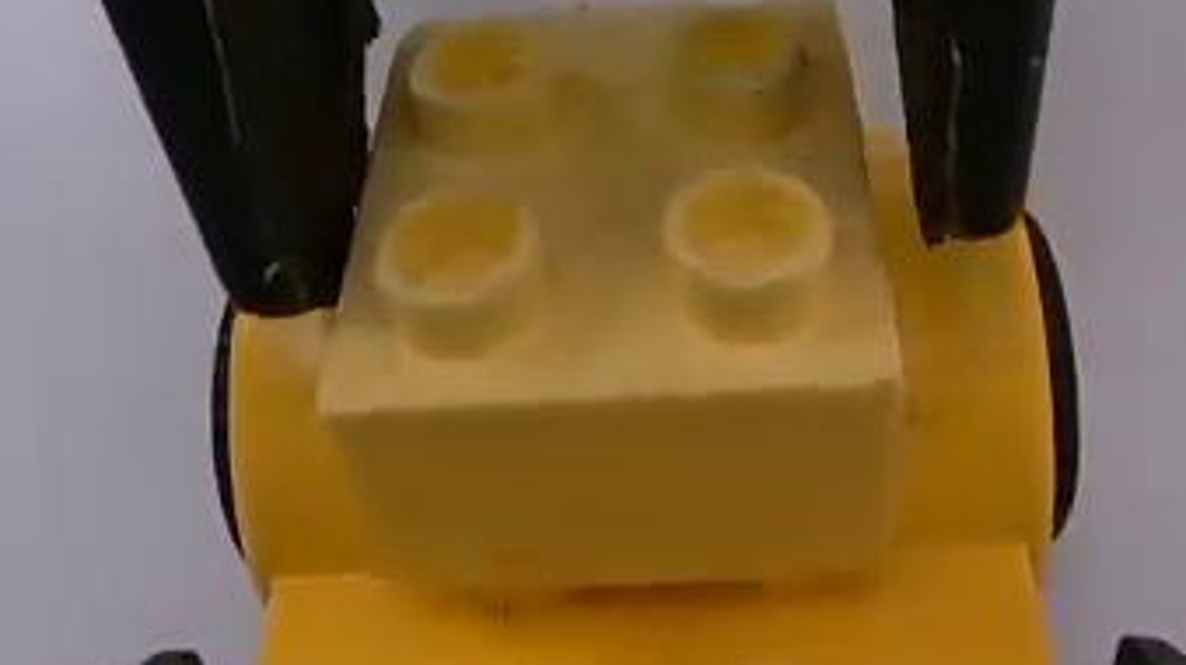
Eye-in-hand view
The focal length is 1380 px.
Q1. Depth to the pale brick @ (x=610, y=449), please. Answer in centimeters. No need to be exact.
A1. Roughly 8 centimeters from the viewpoint.

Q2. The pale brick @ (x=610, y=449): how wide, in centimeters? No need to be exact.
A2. My estimate is 3 centimeters.

